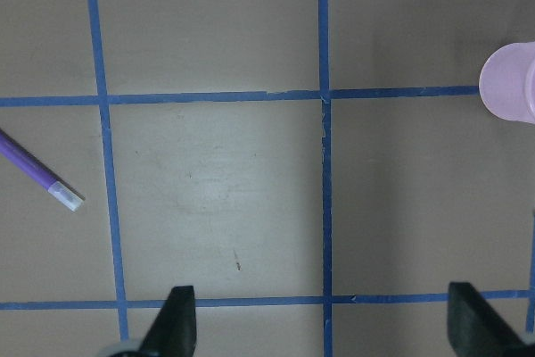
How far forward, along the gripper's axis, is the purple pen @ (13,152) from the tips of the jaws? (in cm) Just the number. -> 29.0
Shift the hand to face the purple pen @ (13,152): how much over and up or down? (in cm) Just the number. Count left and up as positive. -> 31.2, 1.6
